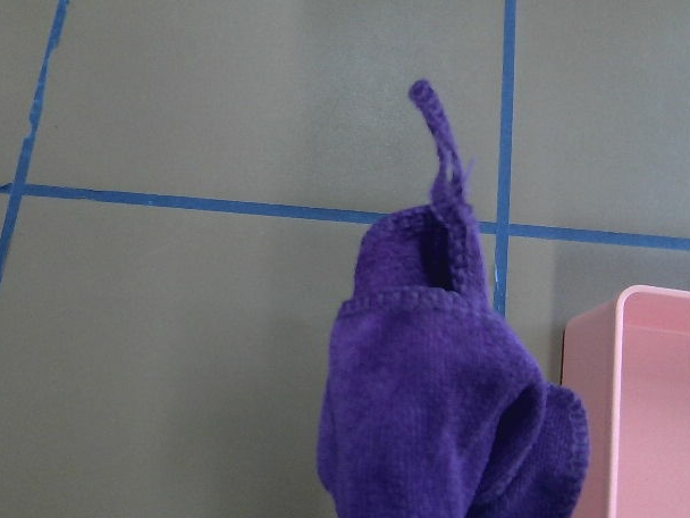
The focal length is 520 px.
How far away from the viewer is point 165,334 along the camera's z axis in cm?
41.6

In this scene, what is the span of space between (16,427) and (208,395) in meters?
0.149

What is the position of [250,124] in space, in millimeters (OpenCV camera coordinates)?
(-81, -115, 448)

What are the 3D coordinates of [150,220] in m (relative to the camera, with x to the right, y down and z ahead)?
(-0.160, -0.031, 0.434)

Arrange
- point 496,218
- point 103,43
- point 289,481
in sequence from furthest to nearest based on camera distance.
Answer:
point 103,43 > point 496,218 > point 289,481

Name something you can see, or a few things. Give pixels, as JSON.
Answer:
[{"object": "cloth", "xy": [449, 414]}]

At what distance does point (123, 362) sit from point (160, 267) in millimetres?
79

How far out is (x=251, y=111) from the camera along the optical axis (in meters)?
0.450

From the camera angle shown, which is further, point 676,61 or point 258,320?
point 676,61

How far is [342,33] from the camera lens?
18.22 inches

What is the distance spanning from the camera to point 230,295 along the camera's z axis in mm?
421

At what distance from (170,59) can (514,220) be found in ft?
1.075

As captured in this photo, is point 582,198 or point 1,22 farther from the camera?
point 1,22

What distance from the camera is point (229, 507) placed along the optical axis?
15.41 inches

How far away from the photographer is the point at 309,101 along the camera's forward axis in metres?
0.451

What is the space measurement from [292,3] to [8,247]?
0.319 meters

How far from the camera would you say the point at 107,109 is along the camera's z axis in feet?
1.487

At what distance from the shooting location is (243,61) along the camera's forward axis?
1.506 feet
